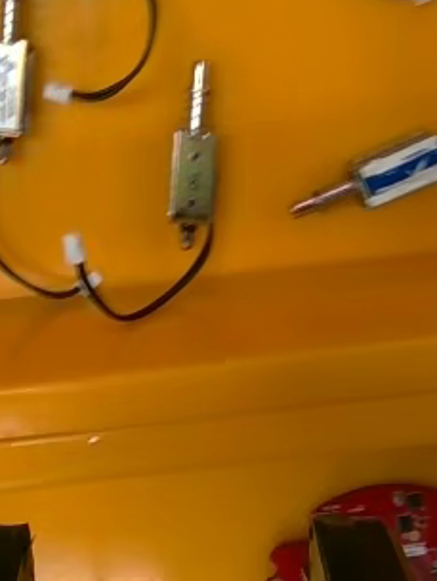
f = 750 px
Q1. What's the 3D distance the point at <304, 359> to the point at <23, 155>?
A. 22.7 cm
B. 44.8 cm
C. 11.5 cm
D. 5.9 cm
A1. C

Q2. How far into the scene is the point at <23, 155>, counting from the camera?
A. 17.3 cm
B. 24.5 cm
A2. B

Q3. Range to the point at <193, 80>?
A. 23.8 cm
B. 34.7 cm
A3. A

Q4. Please tell me the depth of the point at <60, 541> as seen from the camera.
A. 43.1 cm
B. 28.7 cm
C. 64.7 cm
A4. B

Q5. What's the z-distance of the point at <302, 279> from the camera?
A. 25.9 cm
B. 15.5 cm
C. 43.4 cm
A5. A

Q6. What depth would a depth sensor at the camera report for the point at <411, 408>?
A. 37.9 cm
B. 21.1 cm
A6. B

